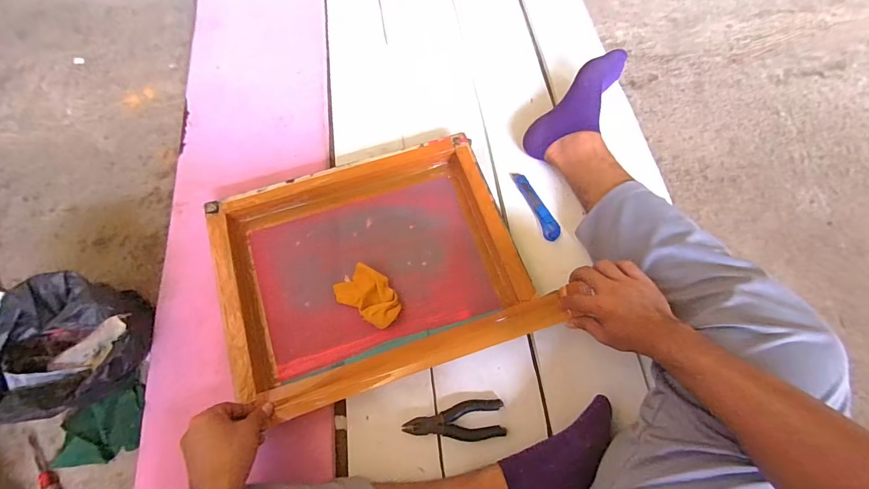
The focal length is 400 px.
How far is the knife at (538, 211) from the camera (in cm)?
69.8
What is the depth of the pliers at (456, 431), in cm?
58.9
